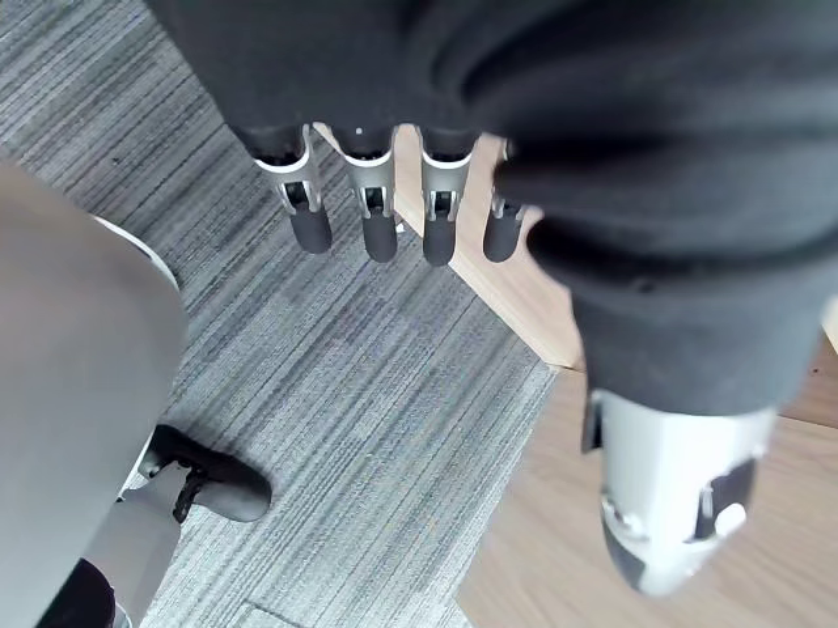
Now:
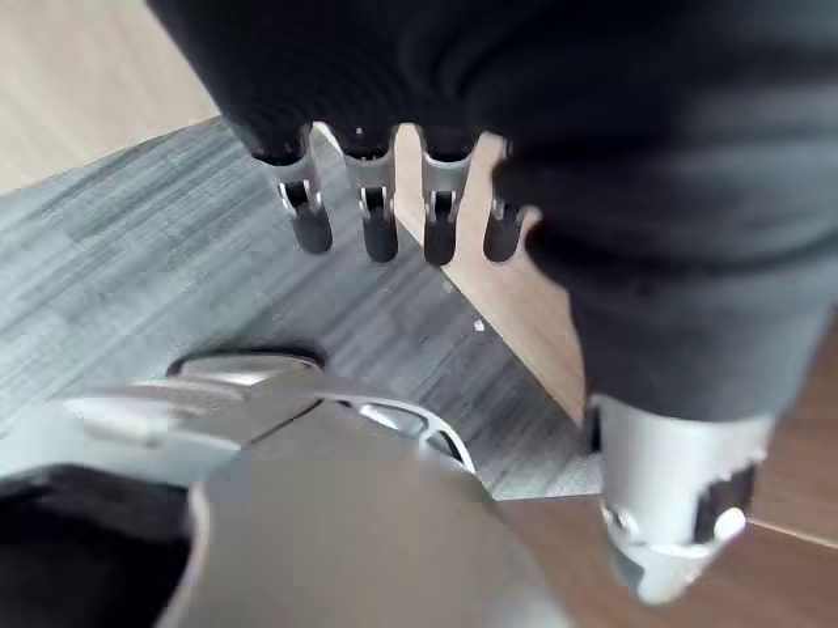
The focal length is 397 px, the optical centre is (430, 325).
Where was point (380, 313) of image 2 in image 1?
[283, 220]
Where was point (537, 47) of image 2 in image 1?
on the gripper
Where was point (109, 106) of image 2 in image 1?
out of view
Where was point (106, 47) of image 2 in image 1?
out of view
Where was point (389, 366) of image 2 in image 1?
[300, 279]
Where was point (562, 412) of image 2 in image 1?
[486, 316]
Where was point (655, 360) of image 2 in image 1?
on the gripper
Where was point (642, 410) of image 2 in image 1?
on the gripper
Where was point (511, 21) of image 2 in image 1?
on the gripper
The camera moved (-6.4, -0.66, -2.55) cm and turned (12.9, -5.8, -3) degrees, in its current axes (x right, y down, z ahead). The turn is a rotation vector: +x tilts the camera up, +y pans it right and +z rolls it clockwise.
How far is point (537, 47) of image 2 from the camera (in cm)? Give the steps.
Match in image 1: it moves with the camera, so can't triangulate
Depth by eye ≈ 4.3 cm
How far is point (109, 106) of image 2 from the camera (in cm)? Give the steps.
Match in image 1: out of view, so can't triangulate
Depth by eye ≈ 41.2 cm
